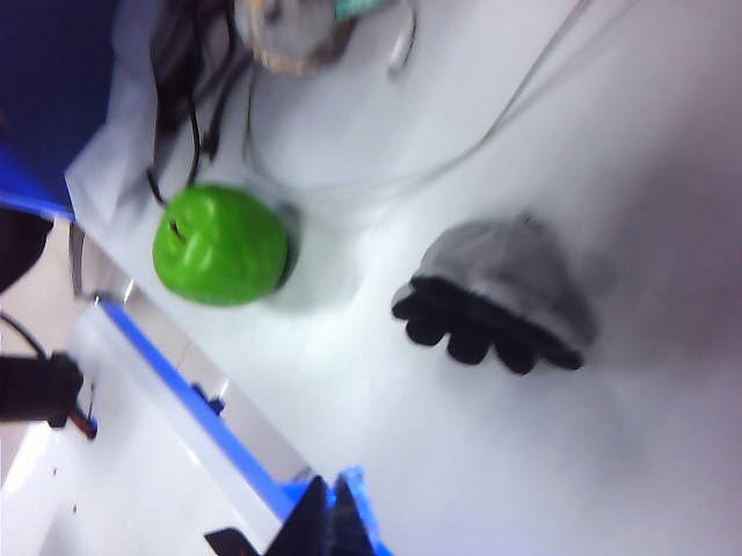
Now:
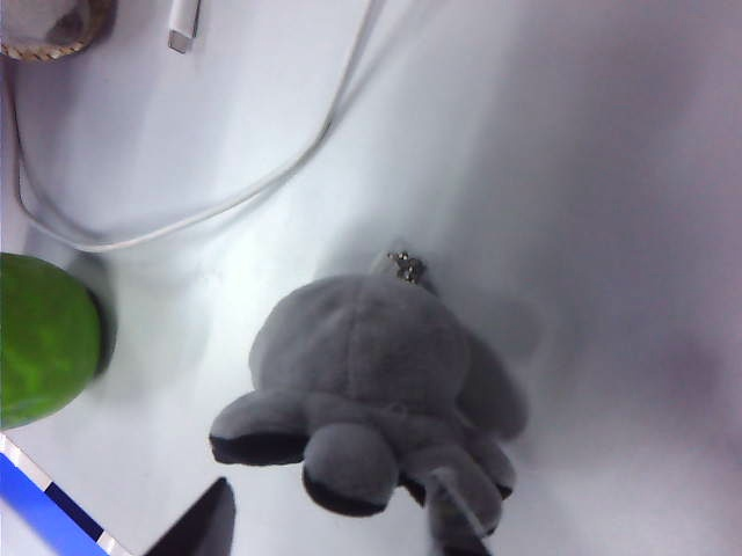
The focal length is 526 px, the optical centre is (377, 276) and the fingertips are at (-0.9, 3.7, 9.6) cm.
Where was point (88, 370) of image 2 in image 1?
[276, 280]
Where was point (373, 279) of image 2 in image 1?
[511, 223]
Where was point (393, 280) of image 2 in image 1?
[523, 226]
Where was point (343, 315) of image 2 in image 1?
[494, 233]
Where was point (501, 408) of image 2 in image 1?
[581, 324]
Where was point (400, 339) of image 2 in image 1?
[527, 254]
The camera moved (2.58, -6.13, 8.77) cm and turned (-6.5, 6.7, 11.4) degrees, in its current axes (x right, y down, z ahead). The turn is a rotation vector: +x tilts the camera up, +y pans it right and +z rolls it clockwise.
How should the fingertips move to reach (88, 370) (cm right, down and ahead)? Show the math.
Match in image 1: (276, 280)
Lens distortion: small
Without the rotation = (276, 280) rotated by (6.5, -6.7, -11.4) degrees = (207, 247)
Disparity in y = 247 − 370 = -123 px
Pixels from centre = 247 − 276 = -29 px
Depth = (focal length × move down − pixels from centre × move ahead) / disparity = (526 × (-6.13) − (-29) × 8.77) / (-123) = (-3224.38 − (-254.33)) / (-123) = -2970.05 / (-123) = 24.1 cm
Right of the camera = (x − centre x) × depth / focal length = (88 − 377) × 24.1 / 526 = -13.2 cm
Down from the camera = (y − centre y) × depth / focal length = (370 − 276) × 24.1 / 526 = 4.3 cm
From the fingertips = (right, down, depth) − fingertips = (-13.2, 4.3, 24.1) − (-0.9, 3.7, 9.6) = (-12.3, 0.6, 14.5) cm
Between the fingers? no
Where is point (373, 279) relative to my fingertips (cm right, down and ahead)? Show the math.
Match in image 1: (511, 223)
Lens distortion: small
Without the rotation = (511, 223) rotated by (6.5, -6.7, -11.4) degrees = (431, 144)
Disparity in y = 144 − 279 = -135 px
Pixels from centre = 144 − 276 = -132 px
Depth = (focal length × move down − pixels from centre × move ahead) / disparity = (526 × (-6.13) − (-132) × 8.77) / (-135) = (-3224.38 − (-1157.64)) / (-135) = -2066.74 / (-135) = 15.3 cm
Right of the camera = (x − centre x) × depth / focal length = (373 − 377) × 15.3 / 526 = -0.1 cm
Down from the camera = (y − centre y) × depth / focal length = (279 − 276) × 15.3 / 526 = 0.1 cm
From the fingertips = (right, down, depth) − fingertips = (-0.1, 0.1, 15.3) − (-0.9, 3.7, 9.6) = (0.8, -3.6, 5.7) cm
Between the fingers? no
